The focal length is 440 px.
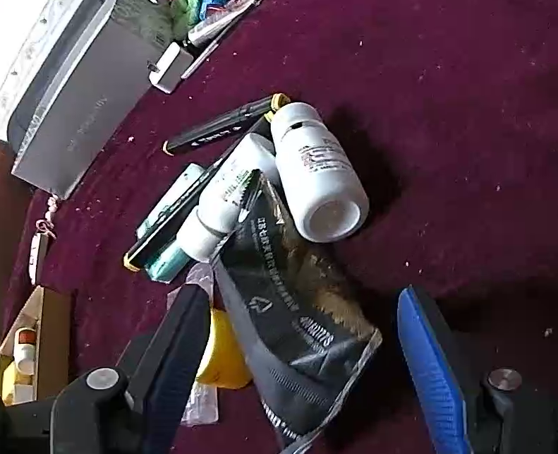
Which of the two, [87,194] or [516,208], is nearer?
[516,208]

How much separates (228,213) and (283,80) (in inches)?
4.48

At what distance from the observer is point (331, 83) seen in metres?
0.252

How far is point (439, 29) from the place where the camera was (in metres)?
0.201

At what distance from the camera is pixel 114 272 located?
1.250 ft

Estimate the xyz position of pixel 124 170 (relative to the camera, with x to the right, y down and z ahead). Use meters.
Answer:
(-0.172, -0.060, 0.459)

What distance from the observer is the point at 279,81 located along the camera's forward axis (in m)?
0.295

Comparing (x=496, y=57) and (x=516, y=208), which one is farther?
(x=496, y=57)

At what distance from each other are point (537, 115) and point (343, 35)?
152 millimetres

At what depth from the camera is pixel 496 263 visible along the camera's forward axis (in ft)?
0.471

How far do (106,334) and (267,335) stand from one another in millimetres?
247

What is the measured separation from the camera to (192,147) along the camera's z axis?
0.346 meters

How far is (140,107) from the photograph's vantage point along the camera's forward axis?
49.6 cm

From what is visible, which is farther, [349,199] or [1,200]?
[1,200]

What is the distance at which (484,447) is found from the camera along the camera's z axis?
0.064 m

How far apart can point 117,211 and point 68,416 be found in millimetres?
386

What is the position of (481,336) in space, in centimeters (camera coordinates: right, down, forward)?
(7.0, 4.0, 13.8)

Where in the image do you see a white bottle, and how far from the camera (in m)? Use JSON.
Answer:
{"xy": [320, 182], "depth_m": 0.181}
